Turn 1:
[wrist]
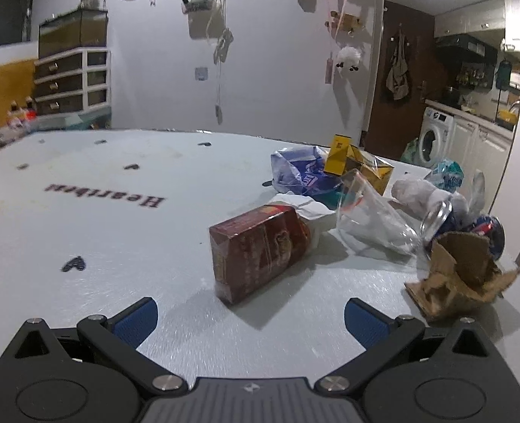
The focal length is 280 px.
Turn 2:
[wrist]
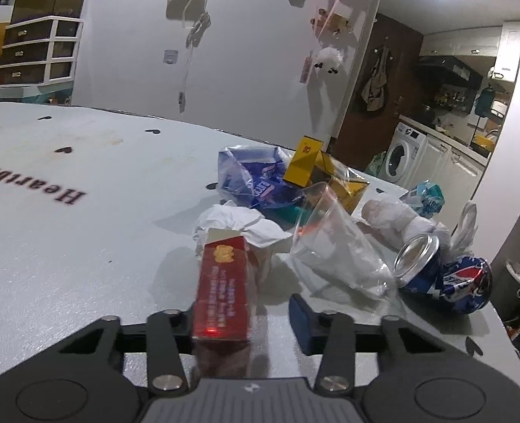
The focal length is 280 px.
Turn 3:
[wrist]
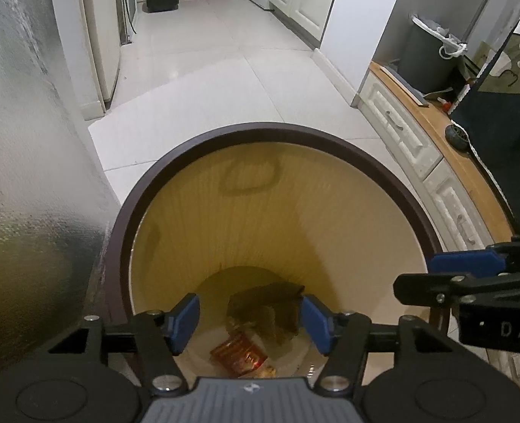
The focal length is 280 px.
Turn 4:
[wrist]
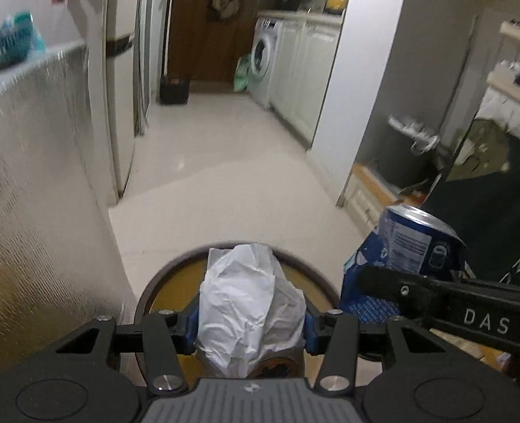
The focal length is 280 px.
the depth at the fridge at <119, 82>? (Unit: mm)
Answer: 976 mm
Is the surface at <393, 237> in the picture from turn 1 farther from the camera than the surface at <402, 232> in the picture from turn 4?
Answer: Yes
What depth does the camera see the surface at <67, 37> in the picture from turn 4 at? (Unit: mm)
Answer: 672 mm
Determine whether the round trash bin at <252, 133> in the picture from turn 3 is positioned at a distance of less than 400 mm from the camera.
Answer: Yes
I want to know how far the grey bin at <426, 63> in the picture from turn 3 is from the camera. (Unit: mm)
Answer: 834 mm
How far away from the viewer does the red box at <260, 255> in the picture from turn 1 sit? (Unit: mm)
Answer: 214 mm
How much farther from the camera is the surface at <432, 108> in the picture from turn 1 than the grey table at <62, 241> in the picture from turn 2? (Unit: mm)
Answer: 2237 mm
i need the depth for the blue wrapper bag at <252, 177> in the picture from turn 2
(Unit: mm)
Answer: 275 mm
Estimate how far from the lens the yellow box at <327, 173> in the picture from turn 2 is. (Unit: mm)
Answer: 299 mm
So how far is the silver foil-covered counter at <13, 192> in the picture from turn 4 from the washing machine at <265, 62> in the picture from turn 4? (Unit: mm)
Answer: 2494 mm
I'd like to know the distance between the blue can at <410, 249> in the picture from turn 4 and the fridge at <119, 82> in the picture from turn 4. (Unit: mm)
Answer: 1195 mm
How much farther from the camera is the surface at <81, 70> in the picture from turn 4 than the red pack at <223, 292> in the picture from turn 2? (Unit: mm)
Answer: 209 mm
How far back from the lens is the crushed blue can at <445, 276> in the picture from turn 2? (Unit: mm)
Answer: 208 mm
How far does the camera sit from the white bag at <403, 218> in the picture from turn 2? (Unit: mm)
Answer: 295 mm
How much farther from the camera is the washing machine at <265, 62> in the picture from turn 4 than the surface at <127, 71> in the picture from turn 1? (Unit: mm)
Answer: 1163 mm
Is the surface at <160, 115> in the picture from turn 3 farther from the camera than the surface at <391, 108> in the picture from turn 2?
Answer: No
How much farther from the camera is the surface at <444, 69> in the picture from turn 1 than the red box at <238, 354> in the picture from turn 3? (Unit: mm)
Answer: 2132 mm
